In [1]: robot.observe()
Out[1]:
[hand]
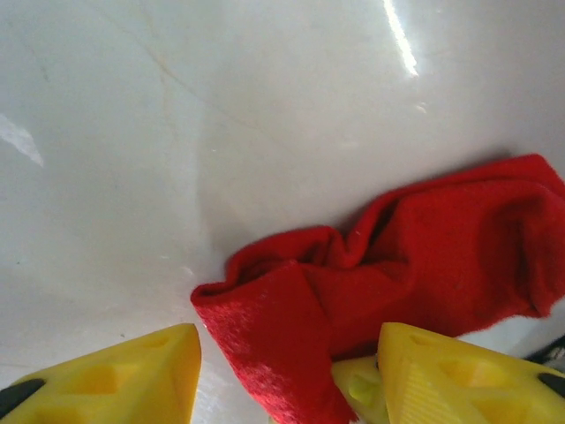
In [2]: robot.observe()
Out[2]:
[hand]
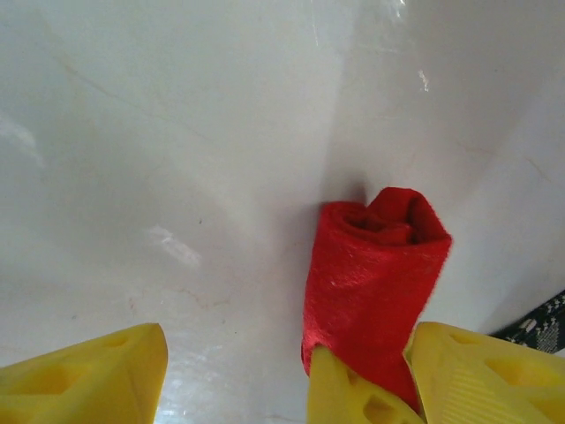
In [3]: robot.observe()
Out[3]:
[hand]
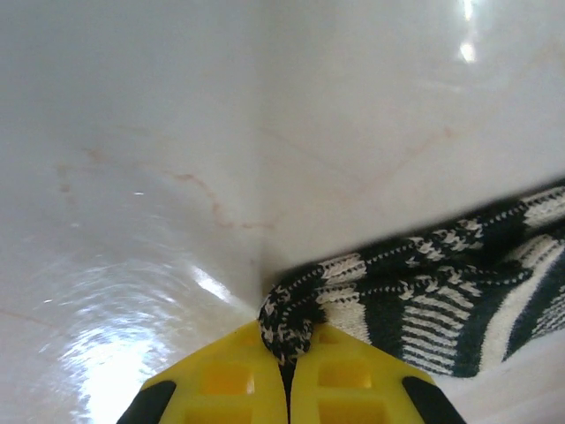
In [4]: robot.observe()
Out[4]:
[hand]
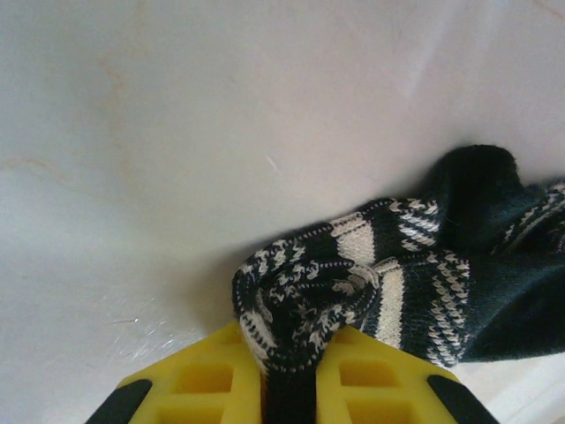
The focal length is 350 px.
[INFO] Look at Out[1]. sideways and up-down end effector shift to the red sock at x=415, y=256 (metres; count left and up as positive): [-0.040, 0.011]
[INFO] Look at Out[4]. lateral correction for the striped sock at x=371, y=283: right
